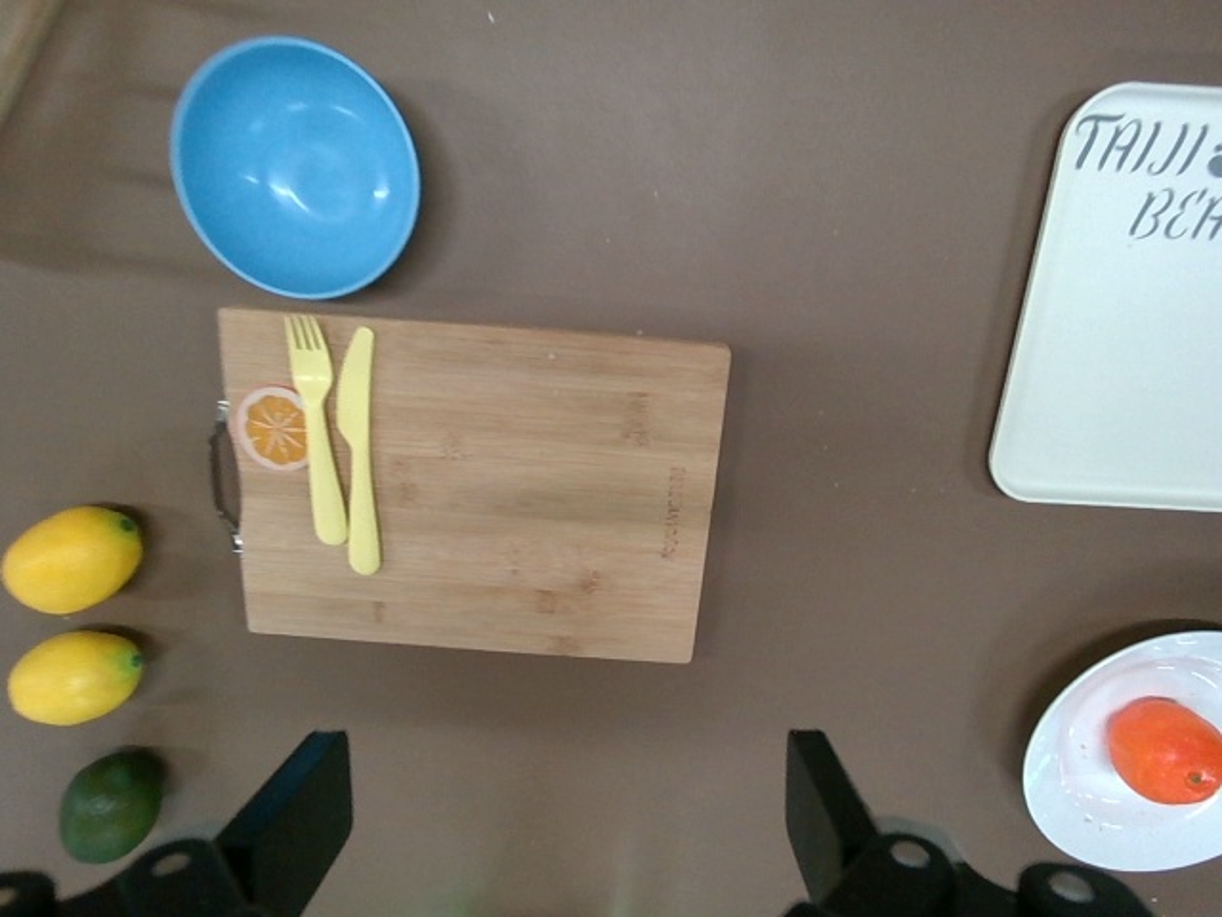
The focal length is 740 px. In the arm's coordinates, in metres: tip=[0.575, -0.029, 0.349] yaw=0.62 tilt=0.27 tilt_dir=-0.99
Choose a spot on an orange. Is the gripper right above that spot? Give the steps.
Orange: at (270, 430)
Going straight down, the gripper lands at: (605, 380)
Gap right in the image ≈ -0.223 m
Gap up in the image ≈ -0.028 m
Image right, in the arm's axes = (cos(yaw), sin(yaw)) = (cos(0.62), sin(0.62)) = (0.814, 0.581)
Image up, in the arm's axes = (-sin(yaw), cos(yaw)) = (-0.581, 0.814)
Move = gap right * image right + gap up * image up = -0.223 * (0.814, 0.581) + (-0.028) * (-0.581, 0.814) = (-0.165, -0.152) m
Target = tip + move = (0.575, -0.029) + (-0.165, -0.152) = (0.410, -0.181) m
Length of the move = sqrt((-0.165)^2 + (-0.152)^2) = 0.224 m
Lined up (within 0.02 m)? 0.224 >= 0.02, so no
